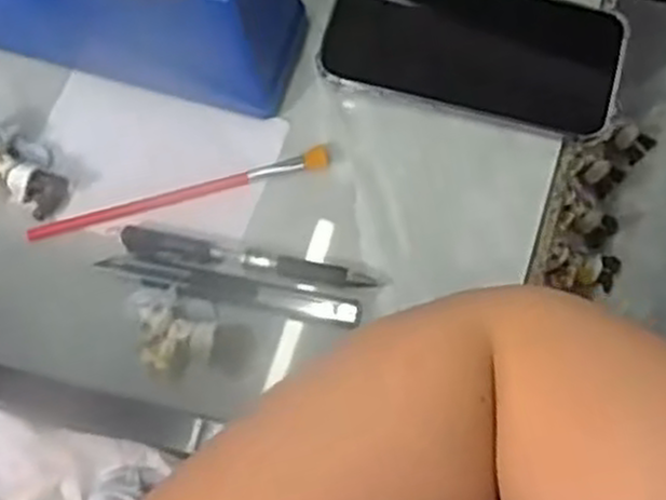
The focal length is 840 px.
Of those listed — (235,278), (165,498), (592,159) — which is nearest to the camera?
(165,498)

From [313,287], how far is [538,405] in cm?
18.4

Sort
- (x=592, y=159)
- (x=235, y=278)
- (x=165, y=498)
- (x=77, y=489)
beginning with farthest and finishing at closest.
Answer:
(x=592, y=159) > (x=235, y=278) > (x=77, y=489) > (x=165, y=498)

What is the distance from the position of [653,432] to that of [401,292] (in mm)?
193

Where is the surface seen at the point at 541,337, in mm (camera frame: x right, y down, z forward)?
(73, 31, 291)

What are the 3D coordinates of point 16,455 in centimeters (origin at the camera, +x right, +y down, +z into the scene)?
(-14.9, 9.8, 40.5)

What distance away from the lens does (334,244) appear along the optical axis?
1.487 ft

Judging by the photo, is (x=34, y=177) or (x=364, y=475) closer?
(x=364, y=475)

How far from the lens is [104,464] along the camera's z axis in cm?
39.7

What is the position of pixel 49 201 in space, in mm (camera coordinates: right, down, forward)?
(-153, -26, 469)

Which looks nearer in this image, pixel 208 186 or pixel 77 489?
pixel 77 489

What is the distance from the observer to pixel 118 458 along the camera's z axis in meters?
0.393

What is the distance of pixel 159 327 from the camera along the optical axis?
1.407 ft

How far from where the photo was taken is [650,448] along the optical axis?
0.889ft

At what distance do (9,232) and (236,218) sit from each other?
12.4 centimetres

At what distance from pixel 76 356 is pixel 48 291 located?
0.041 m

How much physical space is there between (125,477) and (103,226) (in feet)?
0.474

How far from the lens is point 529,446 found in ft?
0.935

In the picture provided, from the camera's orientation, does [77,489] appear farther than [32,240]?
No

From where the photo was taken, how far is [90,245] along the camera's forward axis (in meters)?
0.464

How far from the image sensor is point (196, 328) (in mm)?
430

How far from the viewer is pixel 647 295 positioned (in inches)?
24.33

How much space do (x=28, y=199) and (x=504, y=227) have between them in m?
0.258
